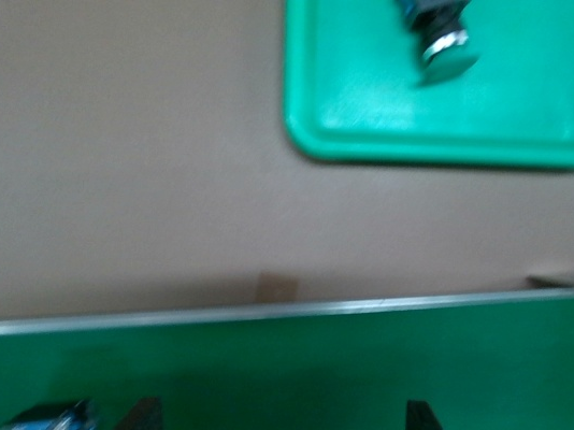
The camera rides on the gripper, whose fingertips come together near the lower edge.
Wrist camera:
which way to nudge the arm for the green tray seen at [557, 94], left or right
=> Right.
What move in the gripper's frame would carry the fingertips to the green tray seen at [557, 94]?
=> 18.8 cm right, then 16.3 cm up, then 15.4 cm forward.
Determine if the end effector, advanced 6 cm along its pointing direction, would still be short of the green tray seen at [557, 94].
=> Yes.
